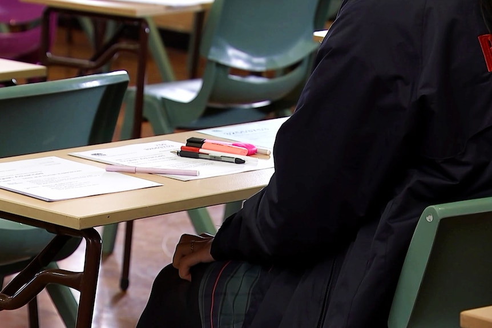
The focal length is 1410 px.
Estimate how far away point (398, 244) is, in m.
1.980
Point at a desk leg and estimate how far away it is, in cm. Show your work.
Location: (126, 256)
Edges: (124, 290), (129, 221)
Size in pixels = √((129 − 124)² + (290 − 221)²) = 69 px
Real size ≈ 17.3 cm
Distance = focal length × real size ÷ size in pixels = 1410 × 17.3 ÷ 69 = 353.5 cm
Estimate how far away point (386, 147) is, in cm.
200.0
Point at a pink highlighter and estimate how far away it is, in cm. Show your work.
Location: (203, 141)
Edges: (186, 140), (255, 148)
Size in pixels = √((255 − 186)² + (148 − 140)²) = 69 px
Real size ≈ 11.7 cm
Distance = focal length × real size ÷ size in pixels = 1410 × 11.7 ÷ 69 = 239.1 cm
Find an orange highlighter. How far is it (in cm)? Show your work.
Location: (219, 148)
Edges: (186, 143), (247, 152)
Size in pixels = √((247 − 186)² + (152 − 143)²) = 62 px
Real size ≈ 10.2 cm
Distance = focal length × real size ÷ size in pixels = 1410 × 10.2 ÷ 62 = 232.0 cm
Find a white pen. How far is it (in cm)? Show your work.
Location: (150, 170)
Edges: (106, 168), (198, 173)
Size in pixels = √((198 − 106)² + (173 − 168)²) = 92 px
Real size ≈ 14.5 cm
Distance = focal length × real size ÷ size in pixels = 1410 × 14.5 ÷ 92 = 222.2 cm
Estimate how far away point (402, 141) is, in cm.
198.7
